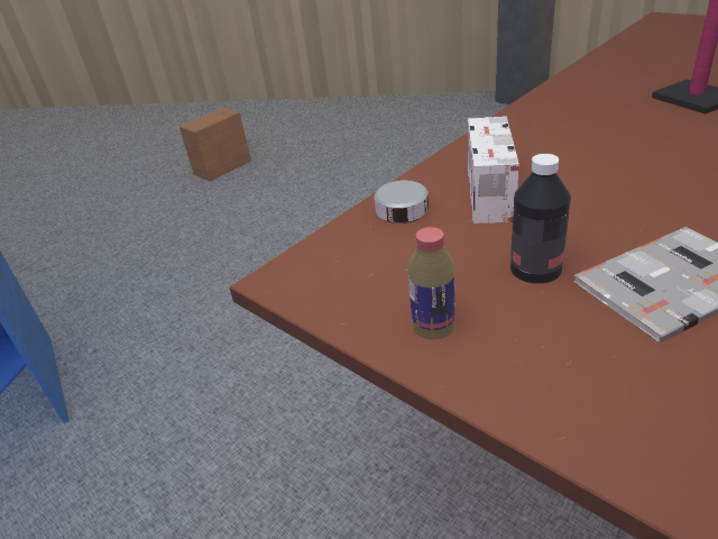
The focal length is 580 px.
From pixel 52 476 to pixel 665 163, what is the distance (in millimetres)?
1547

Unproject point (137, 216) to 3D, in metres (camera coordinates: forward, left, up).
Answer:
(2.537, 0.976, 0.235)

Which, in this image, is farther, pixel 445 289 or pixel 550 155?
pixel 550 155

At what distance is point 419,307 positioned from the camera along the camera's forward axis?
66.2 cm

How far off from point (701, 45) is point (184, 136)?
7.094 feet

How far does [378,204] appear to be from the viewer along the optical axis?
0.899 meters

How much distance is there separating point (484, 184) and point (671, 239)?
0.259m

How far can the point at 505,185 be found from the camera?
834 millimetres

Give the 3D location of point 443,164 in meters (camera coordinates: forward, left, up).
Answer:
(1.048, -0.154, 0.191)

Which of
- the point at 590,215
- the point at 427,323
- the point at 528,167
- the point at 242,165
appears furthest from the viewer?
the point at 242,165

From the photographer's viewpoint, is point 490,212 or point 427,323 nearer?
point 427,323

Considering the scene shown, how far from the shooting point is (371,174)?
8.581ft

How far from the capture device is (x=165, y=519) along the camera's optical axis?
1326mm

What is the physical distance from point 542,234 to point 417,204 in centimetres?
23.3

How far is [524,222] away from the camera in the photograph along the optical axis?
704 millimetres

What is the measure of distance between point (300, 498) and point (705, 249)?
3.266 ft

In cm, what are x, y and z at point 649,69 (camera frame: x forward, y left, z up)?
(132.4, -66.6, 46.0)

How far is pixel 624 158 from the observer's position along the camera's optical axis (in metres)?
0.991

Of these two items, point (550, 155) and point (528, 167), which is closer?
point (550, 155)

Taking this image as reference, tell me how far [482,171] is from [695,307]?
0.321 m

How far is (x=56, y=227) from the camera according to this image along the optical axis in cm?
253.5

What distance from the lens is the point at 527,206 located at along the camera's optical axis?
0.689 metres

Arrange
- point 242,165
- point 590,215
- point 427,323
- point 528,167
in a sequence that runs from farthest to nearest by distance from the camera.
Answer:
point 242,165, point 528,167, point 590,215, point 427,323
